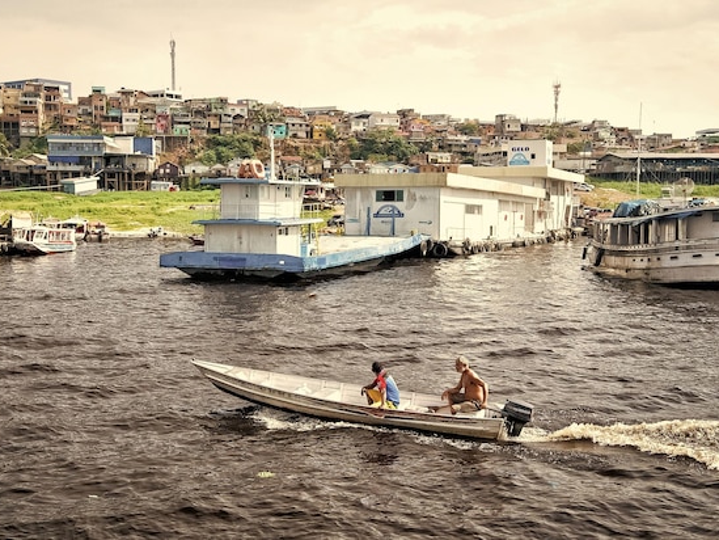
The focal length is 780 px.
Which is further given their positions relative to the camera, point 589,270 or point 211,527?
point 589,270

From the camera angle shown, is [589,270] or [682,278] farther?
[589,270]

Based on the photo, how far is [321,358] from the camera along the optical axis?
27062 millimetres

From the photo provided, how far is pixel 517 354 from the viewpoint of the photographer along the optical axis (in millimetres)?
28131

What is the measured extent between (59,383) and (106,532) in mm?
10580

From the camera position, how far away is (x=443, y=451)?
17983 millimetres

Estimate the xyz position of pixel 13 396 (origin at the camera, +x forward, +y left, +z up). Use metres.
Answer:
(21.96, 9.79, -3.58)

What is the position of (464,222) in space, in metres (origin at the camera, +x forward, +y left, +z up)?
(68.89, -9.22, 4.21)

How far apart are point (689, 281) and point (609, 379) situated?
22.6 meters

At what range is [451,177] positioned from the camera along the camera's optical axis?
2509 inches

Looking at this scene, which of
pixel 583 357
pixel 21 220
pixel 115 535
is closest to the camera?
pixel 115 535

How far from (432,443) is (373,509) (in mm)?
3660

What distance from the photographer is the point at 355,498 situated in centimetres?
1556

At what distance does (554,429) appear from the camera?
19.6 meters

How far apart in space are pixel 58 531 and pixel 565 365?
17.8 metres

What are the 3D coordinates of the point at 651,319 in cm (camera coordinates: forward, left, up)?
(3557, -1323, -223)

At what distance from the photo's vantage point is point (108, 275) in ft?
162

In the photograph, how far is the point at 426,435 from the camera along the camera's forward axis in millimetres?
18869

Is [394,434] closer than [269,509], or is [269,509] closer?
[269,509]

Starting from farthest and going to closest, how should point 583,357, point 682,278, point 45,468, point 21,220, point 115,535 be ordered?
point 21,220, point 682,278, point 583,357, point 45,468, point 115,535

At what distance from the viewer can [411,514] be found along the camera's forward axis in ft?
48.8

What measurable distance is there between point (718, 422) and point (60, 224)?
65040 mm

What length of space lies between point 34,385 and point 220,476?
31.3 feet
